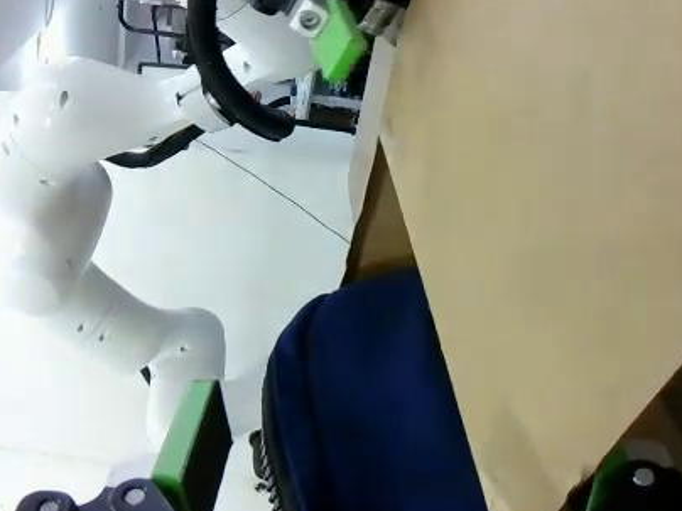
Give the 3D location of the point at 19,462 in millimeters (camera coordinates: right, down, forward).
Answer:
(-1591, 1042, 2640)

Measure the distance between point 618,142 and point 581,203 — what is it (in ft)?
0.061

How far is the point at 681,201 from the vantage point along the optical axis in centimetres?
10.8

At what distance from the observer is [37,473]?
2633 millimetres

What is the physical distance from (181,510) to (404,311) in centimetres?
23.3

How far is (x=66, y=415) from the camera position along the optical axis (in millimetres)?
2469

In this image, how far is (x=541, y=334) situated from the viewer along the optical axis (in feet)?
0.493

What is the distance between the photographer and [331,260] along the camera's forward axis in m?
1.938

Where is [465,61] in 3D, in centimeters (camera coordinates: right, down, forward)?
(4.7, -7.3, 22.1)

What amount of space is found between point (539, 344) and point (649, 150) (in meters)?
0.058

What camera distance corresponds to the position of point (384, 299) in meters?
0.351

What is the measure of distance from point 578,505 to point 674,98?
95 millimetres

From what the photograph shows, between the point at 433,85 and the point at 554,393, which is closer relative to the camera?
the point at 554,393

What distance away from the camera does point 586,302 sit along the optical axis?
0.133 meters

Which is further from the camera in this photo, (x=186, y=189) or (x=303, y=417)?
(x=186, y=189)

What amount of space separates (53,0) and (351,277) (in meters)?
4.141

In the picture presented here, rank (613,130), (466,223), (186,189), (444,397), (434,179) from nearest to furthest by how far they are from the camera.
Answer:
(613,130), (466,223), (434,179), (444,397), (186,189)

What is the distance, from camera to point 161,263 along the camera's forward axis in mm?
1861

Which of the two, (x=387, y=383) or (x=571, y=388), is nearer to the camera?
(x=571, y=388)

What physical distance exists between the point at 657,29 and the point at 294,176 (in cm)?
172.7

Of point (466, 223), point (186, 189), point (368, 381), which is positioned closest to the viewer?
point (466, 223)

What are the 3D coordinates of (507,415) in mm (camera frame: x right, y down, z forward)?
(45, 44, 160)

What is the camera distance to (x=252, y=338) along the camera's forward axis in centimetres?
200.3
